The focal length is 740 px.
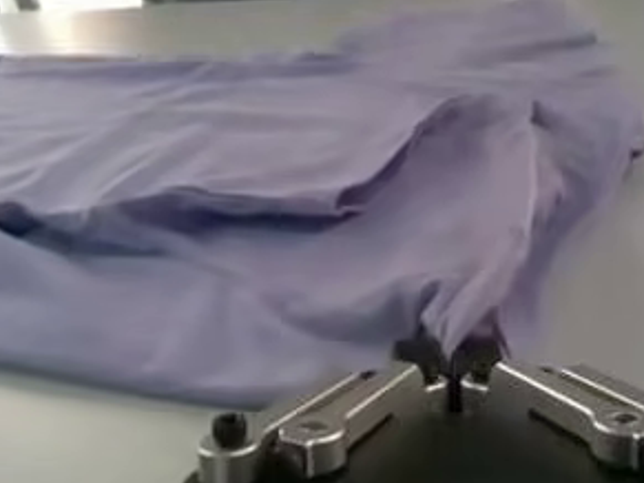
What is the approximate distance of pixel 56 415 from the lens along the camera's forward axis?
0.27 metres

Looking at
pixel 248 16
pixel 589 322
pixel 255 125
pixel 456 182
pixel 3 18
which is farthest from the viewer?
pixel 3 18

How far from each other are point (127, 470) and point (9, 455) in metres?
0.04

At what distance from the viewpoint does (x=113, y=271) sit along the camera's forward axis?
1.084 feet

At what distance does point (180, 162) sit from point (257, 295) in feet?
0.40

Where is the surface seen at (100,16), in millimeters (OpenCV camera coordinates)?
(-208, -215, 721)

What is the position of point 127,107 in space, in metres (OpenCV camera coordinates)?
(-0.122, -0.086, 0.484)

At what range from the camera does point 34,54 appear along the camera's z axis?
2.150 ft

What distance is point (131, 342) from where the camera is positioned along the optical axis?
28.6 centimetres

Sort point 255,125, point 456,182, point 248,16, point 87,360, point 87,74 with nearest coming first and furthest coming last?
1. point 87,360
2. point 456,182
3. point 255,125
4. point 87,74
5. point 248,16

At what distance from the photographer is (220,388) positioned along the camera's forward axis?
273 millimetres

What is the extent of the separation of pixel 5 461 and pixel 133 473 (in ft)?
0.15

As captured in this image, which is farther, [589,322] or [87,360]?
[87,360]

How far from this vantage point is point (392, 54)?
1.561ft

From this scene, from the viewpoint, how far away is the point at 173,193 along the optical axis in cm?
34.5

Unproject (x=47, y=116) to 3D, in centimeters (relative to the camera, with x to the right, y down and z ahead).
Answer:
(-17.6, -8.2, 50.2)

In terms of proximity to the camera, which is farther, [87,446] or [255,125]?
[255,125]

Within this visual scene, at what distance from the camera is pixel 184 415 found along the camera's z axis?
27.7cm

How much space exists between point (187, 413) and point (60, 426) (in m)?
0.04

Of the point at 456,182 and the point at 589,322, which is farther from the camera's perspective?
the point at 456,182

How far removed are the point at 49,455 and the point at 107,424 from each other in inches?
0.74

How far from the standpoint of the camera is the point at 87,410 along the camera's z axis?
27.1 cm

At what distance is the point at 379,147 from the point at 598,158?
105 millimetres
